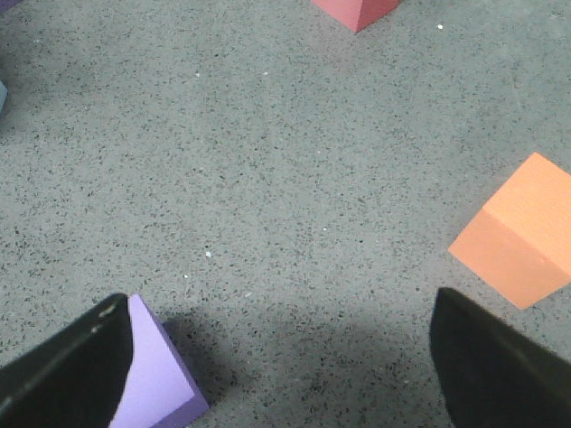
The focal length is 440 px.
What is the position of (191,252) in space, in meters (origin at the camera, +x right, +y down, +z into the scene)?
(-0.064, 0.026, 0.306)

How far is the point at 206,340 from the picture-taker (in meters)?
0.280

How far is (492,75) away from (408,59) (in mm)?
75

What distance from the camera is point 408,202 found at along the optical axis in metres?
0.332

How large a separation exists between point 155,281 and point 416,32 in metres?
0.327

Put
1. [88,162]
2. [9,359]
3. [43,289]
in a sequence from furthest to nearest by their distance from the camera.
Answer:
[88,162] → [43,289] → [9,359]

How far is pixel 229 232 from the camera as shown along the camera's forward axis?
0.315 m

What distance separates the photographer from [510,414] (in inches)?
3.28

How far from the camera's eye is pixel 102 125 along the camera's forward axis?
0.354 metres

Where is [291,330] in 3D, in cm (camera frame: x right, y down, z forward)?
(0.4, 7.4, 28.5)

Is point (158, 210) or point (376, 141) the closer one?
point (158, 210)

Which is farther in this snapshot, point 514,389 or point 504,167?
point 504,167

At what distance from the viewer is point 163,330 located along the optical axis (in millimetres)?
257

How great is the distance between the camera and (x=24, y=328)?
27.9 centimetres

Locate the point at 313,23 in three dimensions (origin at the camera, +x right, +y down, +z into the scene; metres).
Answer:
(0.027, -0.181, 0.420)

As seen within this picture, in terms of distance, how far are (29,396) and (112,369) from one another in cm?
3.2

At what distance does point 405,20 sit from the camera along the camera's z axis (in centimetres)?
42.8

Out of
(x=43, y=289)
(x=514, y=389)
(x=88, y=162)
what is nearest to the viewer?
(x=514, y=389)

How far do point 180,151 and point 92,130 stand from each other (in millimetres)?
73

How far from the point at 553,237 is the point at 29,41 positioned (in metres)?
0.438

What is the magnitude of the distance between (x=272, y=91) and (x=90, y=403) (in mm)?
320

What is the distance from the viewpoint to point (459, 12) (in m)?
0.436

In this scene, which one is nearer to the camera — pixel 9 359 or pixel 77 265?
pixel 9 359
